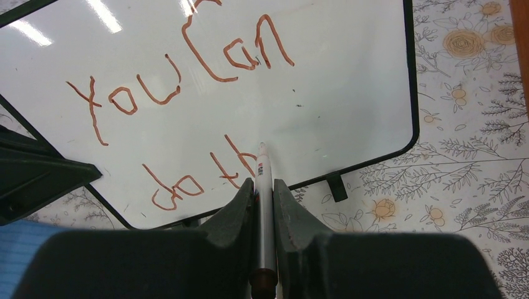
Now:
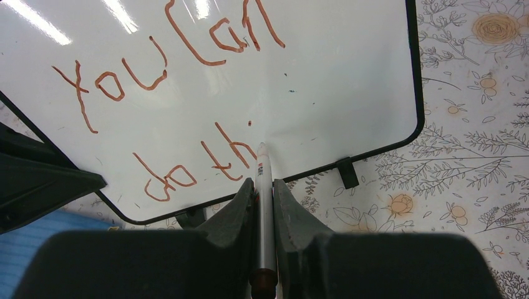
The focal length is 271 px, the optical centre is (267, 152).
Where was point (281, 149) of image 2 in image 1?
[283, 158]
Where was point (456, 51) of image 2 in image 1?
[429, 64]
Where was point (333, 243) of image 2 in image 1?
on the gripper
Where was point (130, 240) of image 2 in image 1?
on the gripper
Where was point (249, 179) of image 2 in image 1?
on the gripper
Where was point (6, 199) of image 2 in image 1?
moved
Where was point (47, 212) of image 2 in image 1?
moved
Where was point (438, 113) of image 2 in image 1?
hidden
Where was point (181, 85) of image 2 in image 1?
[193, 100]
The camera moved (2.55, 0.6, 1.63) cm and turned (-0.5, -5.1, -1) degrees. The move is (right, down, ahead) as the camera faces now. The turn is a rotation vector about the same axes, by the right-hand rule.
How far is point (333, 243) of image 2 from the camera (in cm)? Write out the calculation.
In image 1: it moves with the camera, so can't triangulate
Estimated depth ≈ 3.5 cm
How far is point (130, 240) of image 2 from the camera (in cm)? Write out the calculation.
In image 1: it moves with the camera, so can't triangulate
Estimated depth ≈ 3.4 cm
